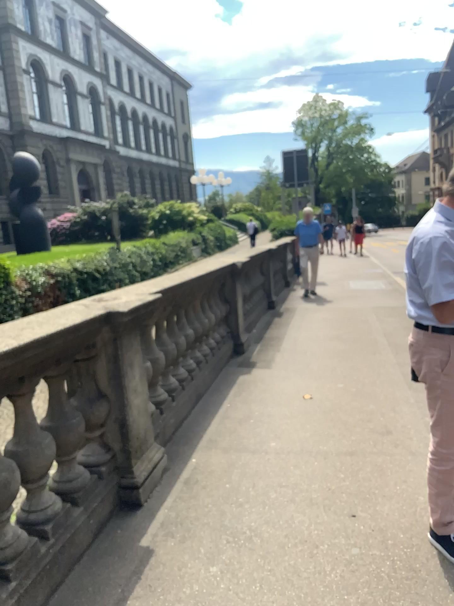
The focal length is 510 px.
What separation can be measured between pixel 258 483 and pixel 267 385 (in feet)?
5.58

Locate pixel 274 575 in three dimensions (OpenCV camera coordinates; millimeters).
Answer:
(197, 1138, 2074)

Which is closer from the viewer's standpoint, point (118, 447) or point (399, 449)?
point (118, 447)

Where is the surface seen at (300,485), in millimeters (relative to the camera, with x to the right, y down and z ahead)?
(408, 1037, 2789)

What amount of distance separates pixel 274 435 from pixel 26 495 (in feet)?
5.90

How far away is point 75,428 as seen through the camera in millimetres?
2305

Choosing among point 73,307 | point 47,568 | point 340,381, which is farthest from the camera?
point 340,381

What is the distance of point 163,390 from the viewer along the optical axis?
11.4ft

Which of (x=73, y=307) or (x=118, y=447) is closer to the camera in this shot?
(x=73, y=307)

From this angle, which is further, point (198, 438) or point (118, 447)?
point (198, 438)

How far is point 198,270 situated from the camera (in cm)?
410

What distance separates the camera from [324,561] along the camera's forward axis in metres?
2.16

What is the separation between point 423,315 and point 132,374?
4.79 feet

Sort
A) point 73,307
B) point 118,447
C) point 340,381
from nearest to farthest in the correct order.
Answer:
point 73,307, point 118,447, point 340,381

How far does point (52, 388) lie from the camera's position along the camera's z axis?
2.21 m

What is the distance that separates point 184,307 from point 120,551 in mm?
2140

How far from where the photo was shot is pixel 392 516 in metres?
2.46

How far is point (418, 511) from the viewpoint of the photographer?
2.50 m

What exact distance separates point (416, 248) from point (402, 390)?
2.56m

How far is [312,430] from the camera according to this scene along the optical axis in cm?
352

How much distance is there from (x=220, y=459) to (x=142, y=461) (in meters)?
0.54

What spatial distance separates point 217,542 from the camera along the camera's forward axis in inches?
90.7

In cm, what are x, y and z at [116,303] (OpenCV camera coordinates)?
(-54, 3, 250)
